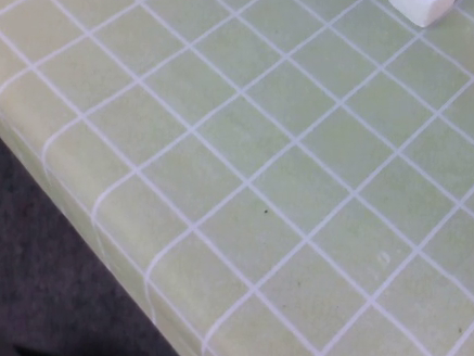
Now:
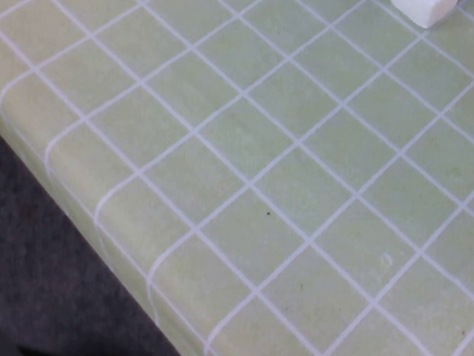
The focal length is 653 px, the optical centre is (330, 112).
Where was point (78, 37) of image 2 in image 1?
[76, 35]
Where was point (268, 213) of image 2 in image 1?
[265, 211]
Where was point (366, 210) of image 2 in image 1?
[363, 208]
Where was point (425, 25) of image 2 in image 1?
[423, 24]
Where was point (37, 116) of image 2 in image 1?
[34, 114]
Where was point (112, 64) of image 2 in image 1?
[109, 62]
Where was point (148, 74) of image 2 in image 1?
[145, 72]
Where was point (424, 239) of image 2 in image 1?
[421, 237]
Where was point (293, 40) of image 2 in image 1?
[290, 39]
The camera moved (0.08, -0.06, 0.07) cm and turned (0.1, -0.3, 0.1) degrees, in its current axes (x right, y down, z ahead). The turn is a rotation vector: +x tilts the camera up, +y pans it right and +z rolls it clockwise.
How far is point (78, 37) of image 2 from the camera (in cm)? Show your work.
Match in image 1: (76, 35)
Lens distortion: small
Corrected for the turn = (76, 35) rotated by (-0.1, 0.3, -0.1) degrees = (80, 37)
Parallax in x = 80 - 78 = 2 px, too small to triangulate
Depth: about 43.1 cm
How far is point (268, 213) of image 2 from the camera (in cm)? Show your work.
Match in image 1: (265, 211)
Lens distortion: small
Corrected for the turn = (265, 211) rotated by (-0.1, 0.3, -0.1) degrees = (269, 212)
Parallax in x = 269 - 268 = 1 px, too small to triangulate
Depth: about 38.0 cm
